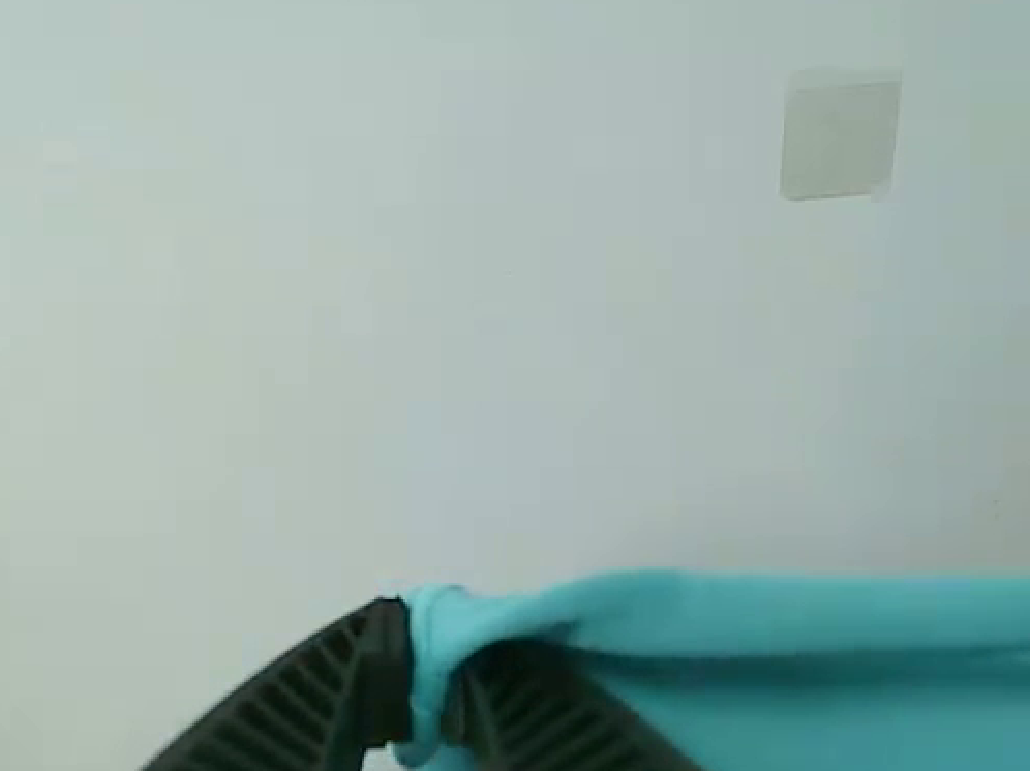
<question>How wide is the pale square plate at pixel 840,131 where the fingers would close on it?</question>
<answer>about 0.059m</answer>
<question>Tell me how far into the scene the pale square plate at pixel 840,131 sits, measured from the camera.</question>
<answer>about 0.480m</answer>
